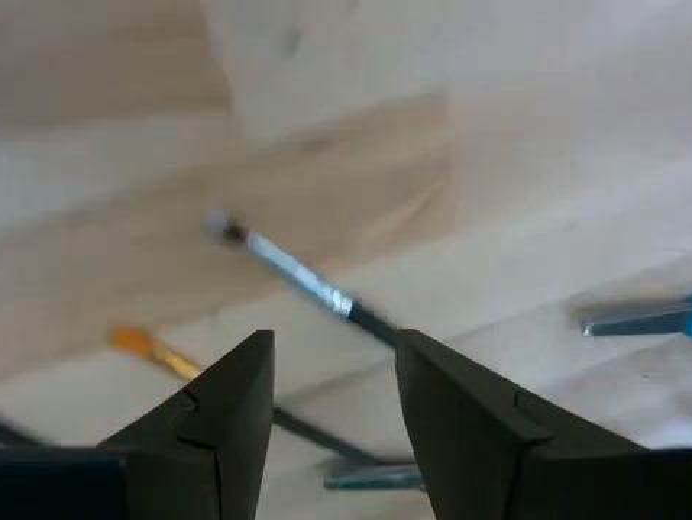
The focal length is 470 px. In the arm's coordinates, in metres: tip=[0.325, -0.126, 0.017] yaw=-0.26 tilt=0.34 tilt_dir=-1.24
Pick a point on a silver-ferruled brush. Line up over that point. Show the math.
Silver-ferruled brush: pixel (296, 275)
Where the gripper would land: (311, 270)
Gap right in the picture ≈ -0.005 m
Gap up in the picture ≈ -0.001 m
Picture right, in the arm's axes = (cos(yaw), sin(yaw)) = (cos(-0.26), sin(-0.26)) = (0.966, -0.257)
Picture up, in the arm's axes = (-sin(yaw), cos(yaw)) = (0.257, 0.966)
Move = gap right × picture right + gap up × picture up = -0.005 × (0.966, -0.257) + (-0.001) × (0.257, 0.966) = (-0.005, 0.000) m
Goal = tip + move = (0.325, -0.126) + (-0.005, 0.000) = (0.320, -0.126) m
Length of the move = √((-0.005)² + 0.000²) = 0.005 m
Already lined up (within 0.02 m)? 0.005 < 0.02, so yes
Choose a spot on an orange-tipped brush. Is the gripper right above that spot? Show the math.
Orange-tipped brush: pixel (154, 348)
Where the gripper would land: (311, 270)
Gap right in the picture ≈ -0.048 m
Gap up in the picture ≈ -0.022 m
Picture right, in the arm's axes = (cos(yaw), sin(yaw)) = (cos(-0.26), sin(-0.26)) = (0.966, -0.257)
Picture up, in the arm's axes = (-sin(yaw), cos(yaw)) = (0.257, 0.966)
Move = gap right × picture right + gap up × picture up = -0.048 × (0.966, -0.257) + (-0.022) × (0.257, 0.966) = (-0.052, -0.009) m
Goal = tip + move = (0.325, -0.126) + (-0.052, -0.009) = (0.273, -0.135) m
Length of the move = √((-0.052)² + (-0.009)²) = 0.053 m
Lined up (within 0.02 m)? 0.053 ≥ 0.02, so no
